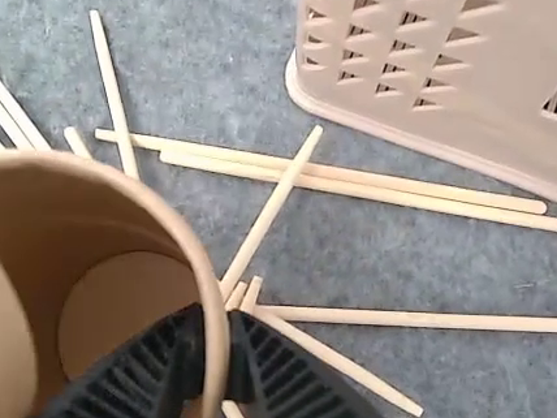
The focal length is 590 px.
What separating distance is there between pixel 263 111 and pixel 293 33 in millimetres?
42

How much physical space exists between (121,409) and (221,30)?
21.6 centimetres

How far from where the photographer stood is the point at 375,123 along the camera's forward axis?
259 millimetres

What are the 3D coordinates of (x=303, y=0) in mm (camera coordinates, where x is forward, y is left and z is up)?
(202, -9, 70)

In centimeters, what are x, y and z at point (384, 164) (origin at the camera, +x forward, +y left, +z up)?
(25.8, -4.6, 1.9)

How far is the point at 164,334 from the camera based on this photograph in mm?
119

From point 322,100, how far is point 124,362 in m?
0.18

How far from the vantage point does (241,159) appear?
0.26m

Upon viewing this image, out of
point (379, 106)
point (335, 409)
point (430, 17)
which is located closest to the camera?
point (335, 409)

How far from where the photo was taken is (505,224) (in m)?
0.25

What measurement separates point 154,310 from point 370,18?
0.389ft

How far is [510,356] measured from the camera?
0.767 ft

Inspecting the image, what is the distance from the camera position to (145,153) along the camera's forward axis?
25.9cm

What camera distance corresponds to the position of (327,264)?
0.802ft

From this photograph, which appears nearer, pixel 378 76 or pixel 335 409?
pixel 335 409

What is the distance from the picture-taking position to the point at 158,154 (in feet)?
0.85

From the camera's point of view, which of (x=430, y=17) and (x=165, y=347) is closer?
(x=165, y=347)

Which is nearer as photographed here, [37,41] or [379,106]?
[379,106]

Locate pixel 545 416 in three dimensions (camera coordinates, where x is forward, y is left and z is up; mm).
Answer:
(227, -103, -80)

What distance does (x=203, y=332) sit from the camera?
12.1 centimetres

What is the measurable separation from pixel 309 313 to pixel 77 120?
13.5 centimetres

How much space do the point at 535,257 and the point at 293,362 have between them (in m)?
0.17

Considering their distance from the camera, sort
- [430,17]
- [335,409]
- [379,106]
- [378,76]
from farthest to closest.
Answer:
[379,106] > [378,76] > [430,17] > [335,409]
